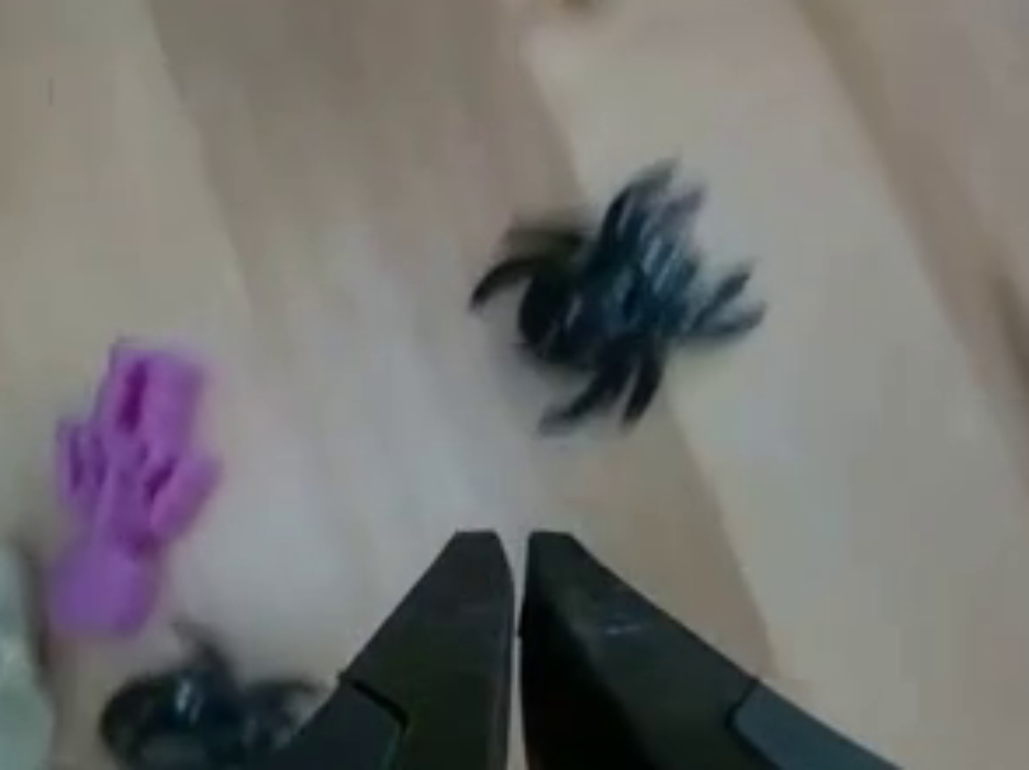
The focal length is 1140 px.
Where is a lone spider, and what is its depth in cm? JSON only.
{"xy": [624, 295], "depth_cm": 13.3}
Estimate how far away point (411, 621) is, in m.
0.09
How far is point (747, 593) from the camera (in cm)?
13.0
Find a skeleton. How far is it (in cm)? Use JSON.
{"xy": [134, 488], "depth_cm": 13.2}
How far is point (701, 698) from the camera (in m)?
0.07
